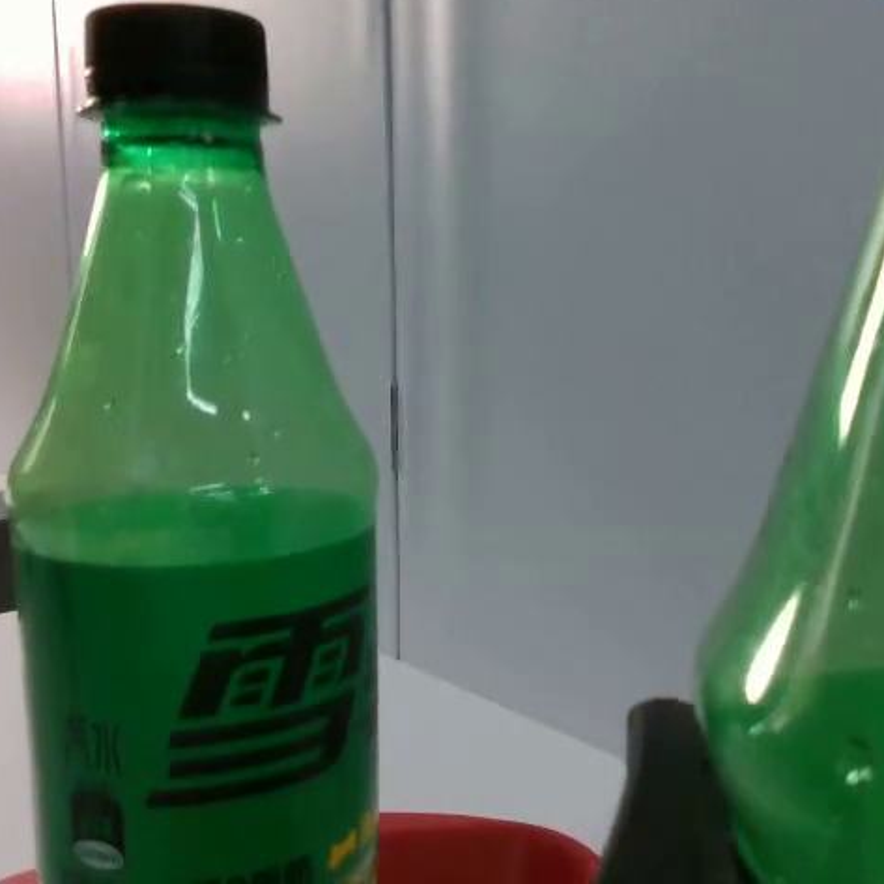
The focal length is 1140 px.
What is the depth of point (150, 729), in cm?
17.8
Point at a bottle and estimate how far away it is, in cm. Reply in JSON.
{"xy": [195, 471], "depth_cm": 18.0}
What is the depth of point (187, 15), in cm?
17.8
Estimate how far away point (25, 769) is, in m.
0.468
